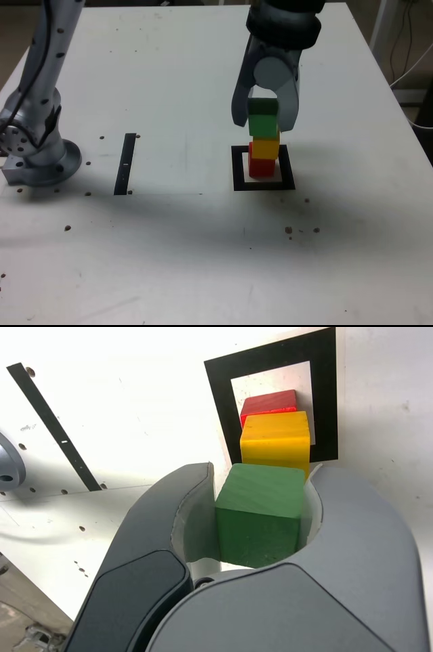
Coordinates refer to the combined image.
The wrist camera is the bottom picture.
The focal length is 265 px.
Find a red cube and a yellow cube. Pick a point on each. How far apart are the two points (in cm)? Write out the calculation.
Red cube: pixel (270, 399), depth ~ 20.3 cm
Yellow cube: pixel (276, 439), depth ~ 15.5 cm
Difference in the image plane ~ 4.0 cm
Depth difference = 20.3 - 15.5 = 4.8 cm
Total distance = sqrt(difference in the image plane**2 + depth difference**2) = sqrt(4.0**2 + 4.8**2) = 6.2 cm
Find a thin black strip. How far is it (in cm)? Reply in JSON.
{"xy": [54, 429], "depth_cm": 28.3}
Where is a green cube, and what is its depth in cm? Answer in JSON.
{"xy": [260, 510], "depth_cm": 11.4}
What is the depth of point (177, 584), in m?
0.066
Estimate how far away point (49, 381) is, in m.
0.250
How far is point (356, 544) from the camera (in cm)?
6.5
